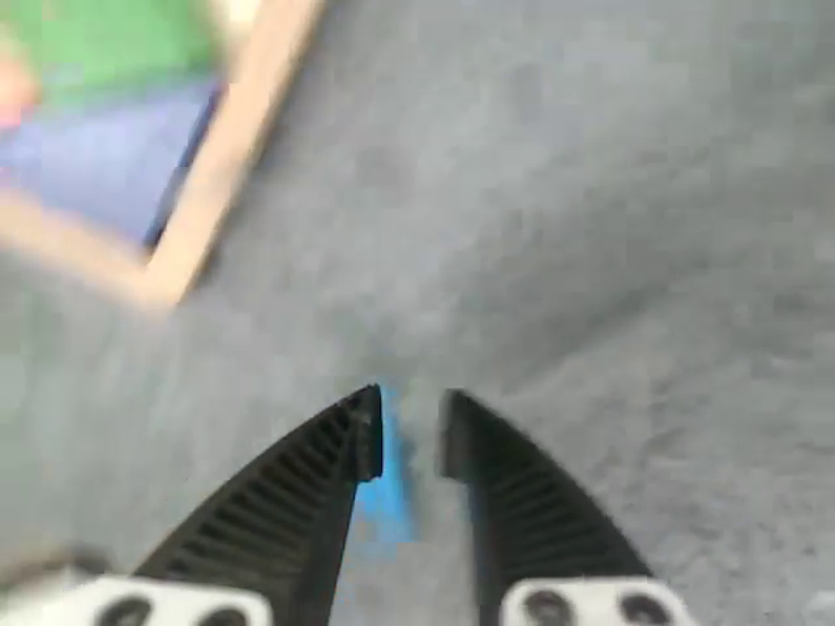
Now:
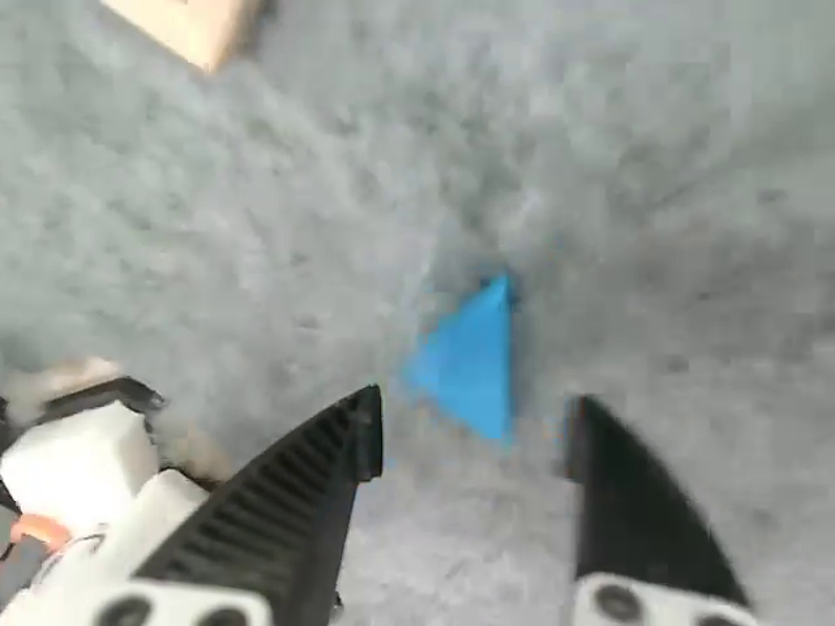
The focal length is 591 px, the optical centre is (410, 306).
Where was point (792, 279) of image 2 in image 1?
[630, 409]
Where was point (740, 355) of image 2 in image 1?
[609, 469]
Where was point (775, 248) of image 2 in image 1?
[613, 389]
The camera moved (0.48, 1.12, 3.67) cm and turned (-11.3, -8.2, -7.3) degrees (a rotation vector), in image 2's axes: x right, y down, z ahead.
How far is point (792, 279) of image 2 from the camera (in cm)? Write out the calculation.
Same point in image 1: (630, 409)
Lens distortion: small
Corrected for the turn = (630, 409) rotated by (11.3, 8.2, 7.3) degrees = (718, 328)
Parallax in x = 718 − 792 = -74 px
Pixels from centre = 718 − 410 = 308 px
Depth = (focal length × move right − pixels from centre × move ahead) / parallax = (591 × 0.48 − 308 × 3.67) / (-74) = (283.68 − 1130.36) / (-74) = -846.68 / (-74) = 11.4 cm
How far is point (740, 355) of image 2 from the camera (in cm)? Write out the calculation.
Same point in image 1: (609, 469)
Lens distortion: small
Corrected for the turn = (609, 469) rotated by (11.3, 8.2, 7.3) degrees = (683, 384)
Parallax in x = 683 − 740 = -57 px
Pixels from centre = 683 − 410 = 273 px
Depth = (focal length × move right − pixels from centre × move ahead) / parallax = (591 × 0.48 − 273 × 3.67) / (-57) = (283.68 − 1001.91) / (-57) = -718.23 / (-57) = 12.6 cm
